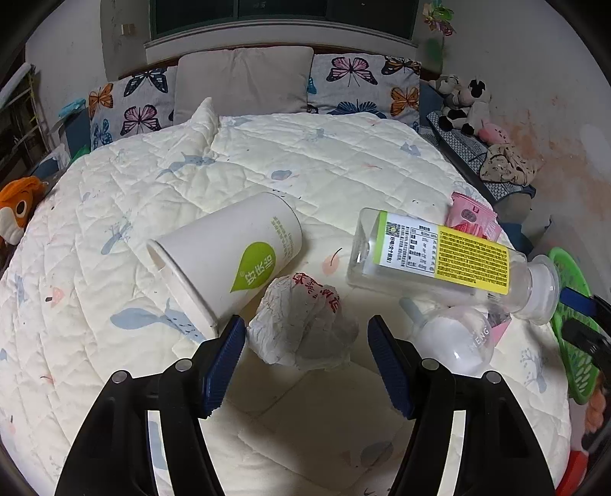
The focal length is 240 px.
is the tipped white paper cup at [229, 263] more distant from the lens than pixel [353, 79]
No.
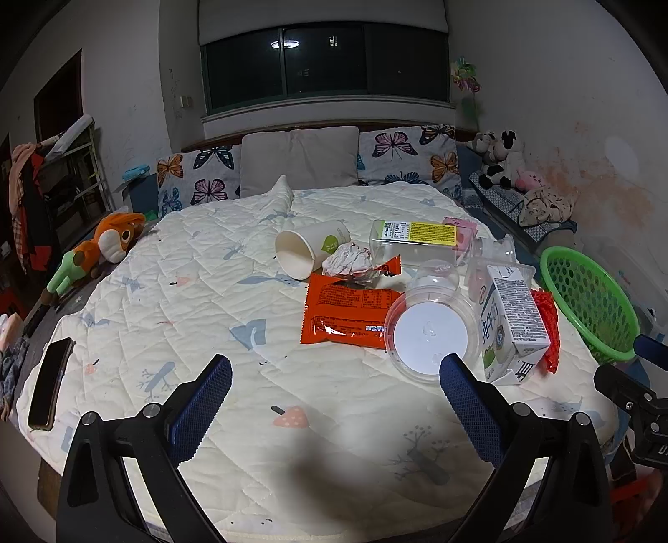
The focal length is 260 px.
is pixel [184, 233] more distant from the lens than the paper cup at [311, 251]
Yes.
